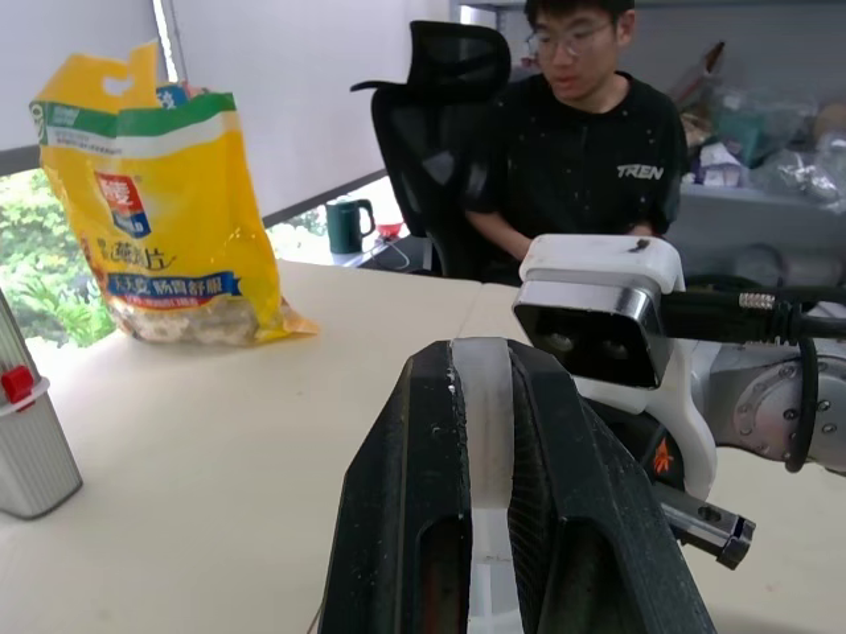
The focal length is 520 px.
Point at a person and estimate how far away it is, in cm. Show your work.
Pixel: (580, 120)
Edges: (456, 143), (674, 104)
Span in pixels = √((674 − 456)² + (143 − 104)²) = 221 px
True span ≈ 41.1 cm
Depth = focal length × true span / span in pixels = 520 × 41.1 / 221 = 96.7 cm
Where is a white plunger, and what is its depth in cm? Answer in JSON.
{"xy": [477, 436], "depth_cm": 8.2}
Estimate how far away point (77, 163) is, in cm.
47.7
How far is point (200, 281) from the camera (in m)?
0.500
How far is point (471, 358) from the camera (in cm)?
8.9
